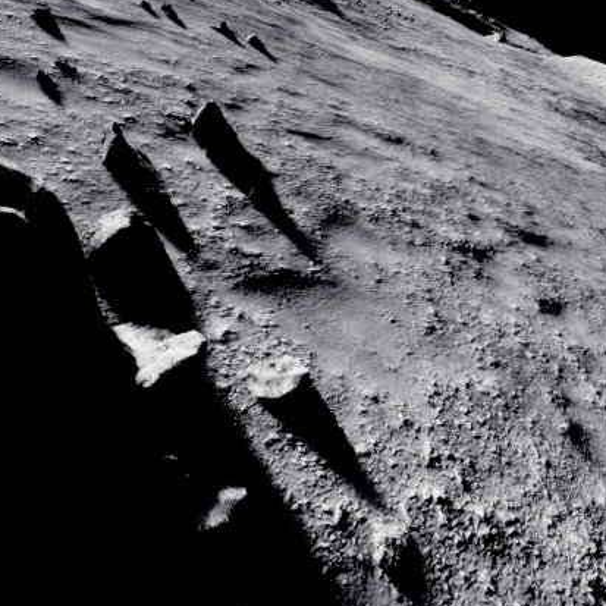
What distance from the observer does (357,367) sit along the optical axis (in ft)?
12.0

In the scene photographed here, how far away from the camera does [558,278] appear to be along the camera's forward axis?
7126mm

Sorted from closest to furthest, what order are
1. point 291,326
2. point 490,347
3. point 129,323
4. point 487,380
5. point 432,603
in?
point 432,603
point 129,323
point 291,326
point 487,380
point 490,347

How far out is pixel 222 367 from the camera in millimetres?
3042

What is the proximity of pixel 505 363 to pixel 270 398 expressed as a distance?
2.71 metres

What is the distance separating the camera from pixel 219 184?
190 inches

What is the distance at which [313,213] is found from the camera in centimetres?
527

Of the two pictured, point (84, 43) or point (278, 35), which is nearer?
point (84, 43)

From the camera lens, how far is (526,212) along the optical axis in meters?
9.20

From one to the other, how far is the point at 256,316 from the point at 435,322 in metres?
1.96

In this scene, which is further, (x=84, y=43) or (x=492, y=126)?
(x=492, y=126)

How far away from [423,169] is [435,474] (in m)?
6.48

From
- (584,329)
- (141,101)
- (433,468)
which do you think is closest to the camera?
(433,468)

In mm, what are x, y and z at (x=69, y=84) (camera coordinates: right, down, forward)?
(-2683, -2509, 5028)

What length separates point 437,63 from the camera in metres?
24.7

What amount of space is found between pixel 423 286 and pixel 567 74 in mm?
73771

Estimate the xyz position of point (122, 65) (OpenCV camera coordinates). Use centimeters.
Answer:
(-252, -331, 612)

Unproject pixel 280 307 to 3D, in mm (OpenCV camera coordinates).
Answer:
(-185, 28, 3785)

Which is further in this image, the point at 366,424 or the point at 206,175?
the point at 206,175

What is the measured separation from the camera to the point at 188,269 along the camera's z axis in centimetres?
362

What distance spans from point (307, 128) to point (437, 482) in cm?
592

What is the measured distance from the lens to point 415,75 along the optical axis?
58.2ft

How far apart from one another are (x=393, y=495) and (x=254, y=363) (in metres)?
1.16
